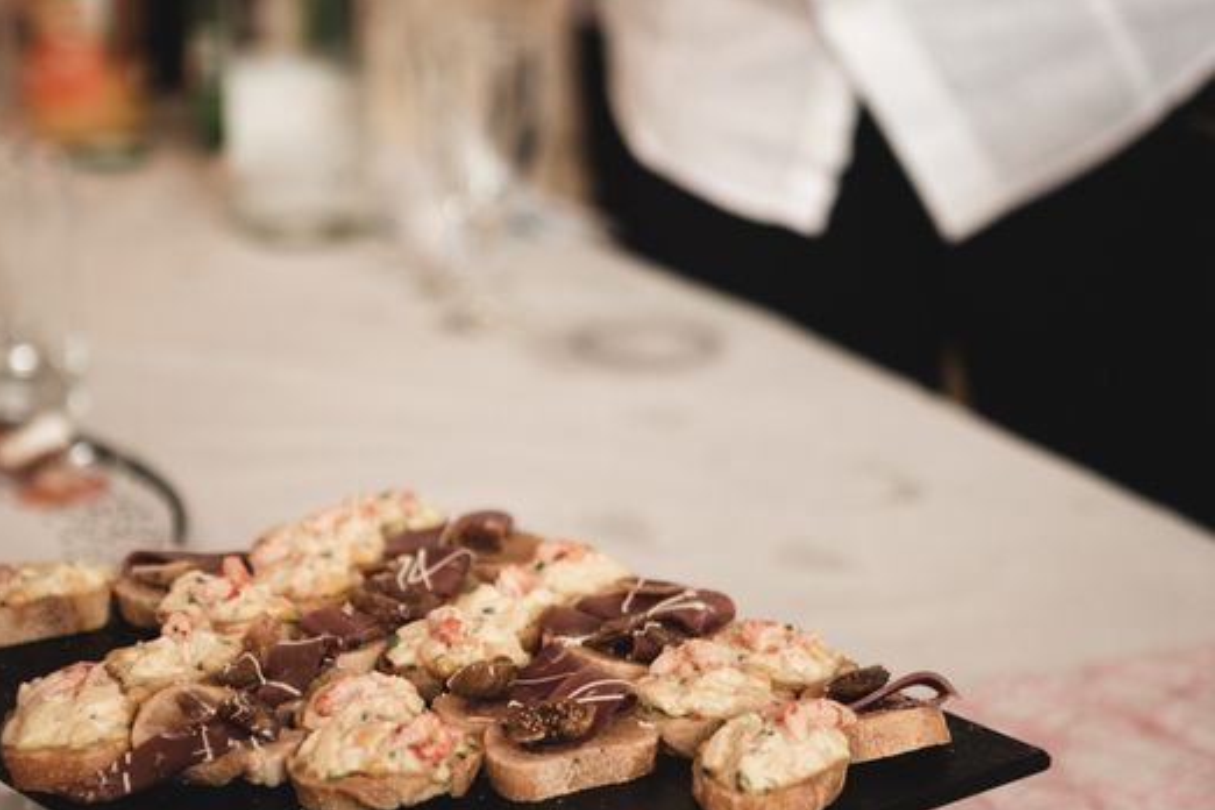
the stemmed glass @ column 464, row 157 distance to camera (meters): 1.72
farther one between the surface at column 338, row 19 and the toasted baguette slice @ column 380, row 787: surface at column 338, row 19
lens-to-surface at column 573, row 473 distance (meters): 1.51
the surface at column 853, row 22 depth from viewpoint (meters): 1.59
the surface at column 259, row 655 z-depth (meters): 1.05
